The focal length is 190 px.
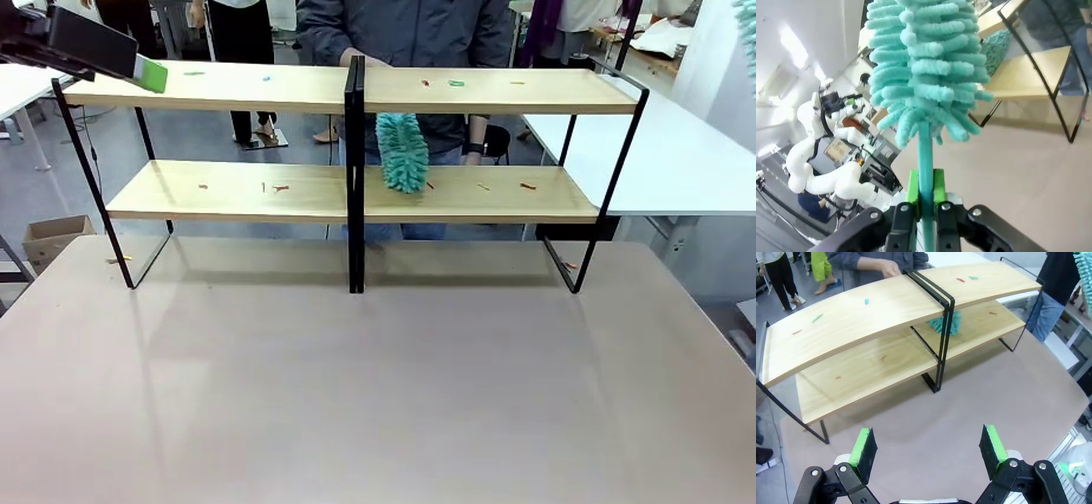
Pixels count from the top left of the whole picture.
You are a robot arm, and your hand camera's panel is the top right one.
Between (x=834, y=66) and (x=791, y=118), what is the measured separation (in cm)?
188.5

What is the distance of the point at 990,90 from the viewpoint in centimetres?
55.1

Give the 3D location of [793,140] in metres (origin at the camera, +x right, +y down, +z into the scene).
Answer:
(-4.432, 0.347, 5.402)

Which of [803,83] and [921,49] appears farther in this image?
[803,83]

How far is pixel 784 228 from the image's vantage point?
108.80 inches

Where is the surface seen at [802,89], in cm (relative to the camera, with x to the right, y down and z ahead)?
(-282.8, -96.2, 372.9)

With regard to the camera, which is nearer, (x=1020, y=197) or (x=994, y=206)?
(x=1020, y=197)

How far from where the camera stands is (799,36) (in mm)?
2084

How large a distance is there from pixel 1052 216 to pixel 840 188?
0.889 m

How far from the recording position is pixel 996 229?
7.9 centimetres

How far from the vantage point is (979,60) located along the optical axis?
10.0 centimetres

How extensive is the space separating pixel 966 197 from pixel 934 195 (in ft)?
1.625

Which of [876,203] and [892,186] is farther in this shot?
[892,186]

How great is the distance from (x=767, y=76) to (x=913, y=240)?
306.3 centimetres

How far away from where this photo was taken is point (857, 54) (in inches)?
232.80

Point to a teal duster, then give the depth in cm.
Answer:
(924, 68), 9.5 cm

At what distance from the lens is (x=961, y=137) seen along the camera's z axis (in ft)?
0.345

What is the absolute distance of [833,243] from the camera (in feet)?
0.237
